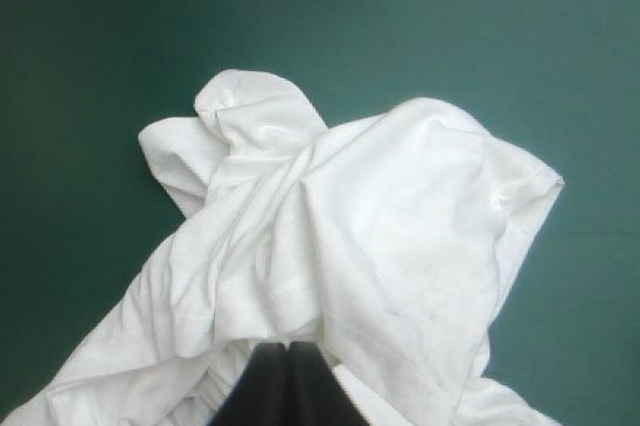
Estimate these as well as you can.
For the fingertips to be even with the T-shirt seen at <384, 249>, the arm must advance 0.14 meters.
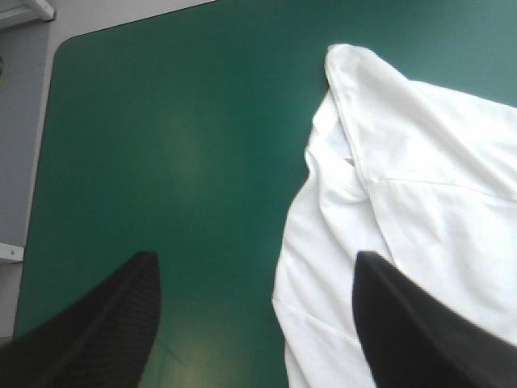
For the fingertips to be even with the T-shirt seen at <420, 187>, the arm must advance 0.25 meters.
